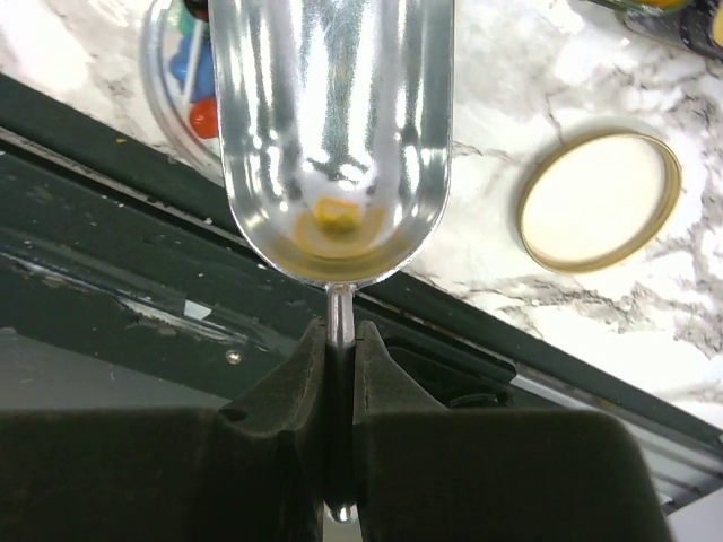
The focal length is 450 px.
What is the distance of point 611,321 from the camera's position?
11.98 inches

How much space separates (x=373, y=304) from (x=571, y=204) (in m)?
0.132

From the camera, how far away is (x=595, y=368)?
0.337m

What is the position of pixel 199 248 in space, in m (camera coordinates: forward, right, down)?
(0.253, -0.094, -0.014)

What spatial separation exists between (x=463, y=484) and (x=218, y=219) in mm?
240

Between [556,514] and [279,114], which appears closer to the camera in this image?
[556,514]

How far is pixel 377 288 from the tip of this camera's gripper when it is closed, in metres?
0.133

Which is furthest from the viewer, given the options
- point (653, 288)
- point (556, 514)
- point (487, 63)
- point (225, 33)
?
point (653, 288)

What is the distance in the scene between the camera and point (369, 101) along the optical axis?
11.0 centimetres

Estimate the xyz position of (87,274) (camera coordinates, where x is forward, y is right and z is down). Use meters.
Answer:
(0.256, -0.161, 0.001)

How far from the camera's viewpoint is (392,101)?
11.1cm

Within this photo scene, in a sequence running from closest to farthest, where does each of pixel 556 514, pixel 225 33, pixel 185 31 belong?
pixel 556 514 < pixel 225 33 < pixel 185 31

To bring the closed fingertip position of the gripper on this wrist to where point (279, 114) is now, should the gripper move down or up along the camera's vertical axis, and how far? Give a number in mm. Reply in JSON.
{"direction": "up", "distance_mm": 59}

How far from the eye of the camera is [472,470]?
31mm

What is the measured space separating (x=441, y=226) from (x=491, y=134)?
0.056 meters

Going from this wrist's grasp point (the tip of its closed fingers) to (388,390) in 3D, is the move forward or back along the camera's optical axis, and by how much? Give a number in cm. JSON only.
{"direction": "back", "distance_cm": 6.3}

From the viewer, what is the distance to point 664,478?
0.440 metres

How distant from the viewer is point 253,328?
0.948 feet

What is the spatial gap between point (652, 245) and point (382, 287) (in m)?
0.166

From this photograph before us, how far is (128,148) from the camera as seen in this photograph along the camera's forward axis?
21.7 cm

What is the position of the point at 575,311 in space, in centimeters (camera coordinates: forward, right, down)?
(29.6, 14.2, 2.5)

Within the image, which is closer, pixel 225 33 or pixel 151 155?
pixel 225 33

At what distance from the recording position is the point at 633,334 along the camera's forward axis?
0.314 meters

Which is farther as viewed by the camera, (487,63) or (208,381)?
(208,381)

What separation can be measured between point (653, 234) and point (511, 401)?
158mm

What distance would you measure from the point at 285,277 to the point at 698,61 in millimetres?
236

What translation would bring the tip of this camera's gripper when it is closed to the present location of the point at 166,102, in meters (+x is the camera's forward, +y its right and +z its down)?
(0.009, -0.065, -0.081)
